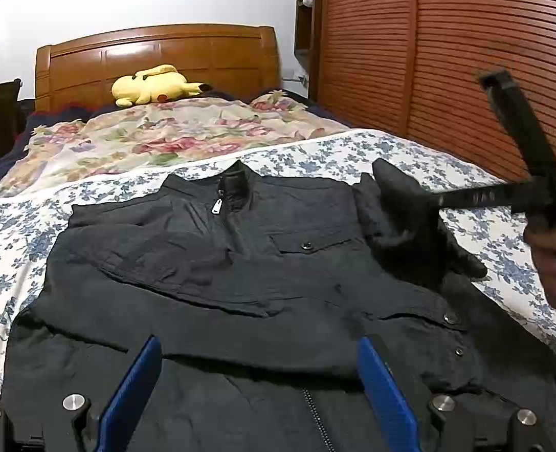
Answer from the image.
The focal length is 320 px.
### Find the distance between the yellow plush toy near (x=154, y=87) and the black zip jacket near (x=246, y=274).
The distance separating the yellow plush toy near (x=154, y=87) and the black zip jacket near (x=246, y=274) is roughly 137.2 centimetres.

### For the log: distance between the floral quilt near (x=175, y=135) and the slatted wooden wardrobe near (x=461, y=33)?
Measured in 3D, the distance from the floral quilt near (x=175, y=135) to the slatted wooden wardrobe near (x=461, y=33) is 99.1 centimetres.

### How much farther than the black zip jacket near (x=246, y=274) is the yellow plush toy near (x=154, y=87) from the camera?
The depth of the yellow plush toy near (x=154, y=87) exceeds that of the black zip jacket near (x=246, y=274) by 101.8 centimetres.

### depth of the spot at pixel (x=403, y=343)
Along the camera's viewing axis, the spot at pixel (x=403, y=343) is 25.3 centimetres out.

